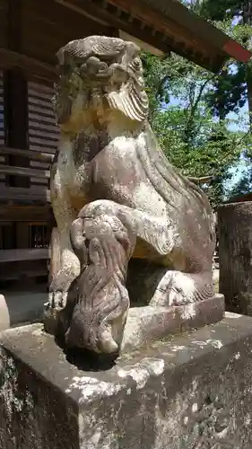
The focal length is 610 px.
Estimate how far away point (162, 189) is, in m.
1.712
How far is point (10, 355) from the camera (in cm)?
166.6
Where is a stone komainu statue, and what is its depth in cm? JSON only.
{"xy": [119, 198], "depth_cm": 165.0}
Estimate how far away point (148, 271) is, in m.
1.791
